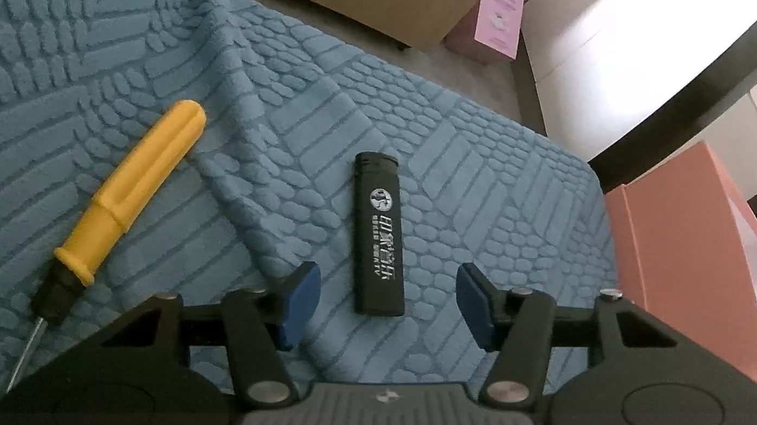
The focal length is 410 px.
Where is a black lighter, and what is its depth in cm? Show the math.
Pixel: (378, 232)
Edges: (353, 234), (401, 233)
Size in pixels = √((401 − 353)² + (234 − 233)²) = 48 px
True size ≈ 2.5 cm
Depth = focal length × true size ÷ size in pixels = 410 × 2.5 ÷ 48 = 21.4 cm
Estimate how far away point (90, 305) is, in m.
0.12
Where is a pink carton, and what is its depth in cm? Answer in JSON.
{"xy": [498, 11], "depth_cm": 104.0}
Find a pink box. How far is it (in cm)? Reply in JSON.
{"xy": [699, 260], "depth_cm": 23.4}
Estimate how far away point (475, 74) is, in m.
1.09
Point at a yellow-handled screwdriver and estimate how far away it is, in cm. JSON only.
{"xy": [119, 194], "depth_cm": 13.6}
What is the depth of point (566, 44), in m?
1.04
